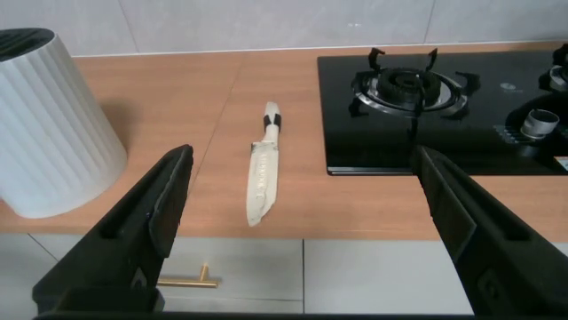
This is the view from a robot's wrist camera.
Query: Compute the depth of point (x=203, y=252) in camera coordinates. Answer in centimeters. Leave out the unit.
Result: 44.2
Query: Now determine: point (x=35, y=146) or point (x=317, y=63), which is farther from the camera?
Result: point (x=317, y=63)
Query: Please tell me the depth of the knife at (x=264, y=169) as seen from the camera. Answer in centimeters. Leave out the unit.
Result: 41.3
Query: Can you tell how far point (x=359, y=47) is from the camera? Answer in centimeters. Leave out the unit.
Result: 78.9
Query: What's the distance to point (x=129, y=155) from the camera position? Answer in centimeters. Leave out the unit.
Result: 47.4
Query: Which is the far one, point (x=274, y=136) or point (x=235, y=216)?
Result: point (x=274, y=136)
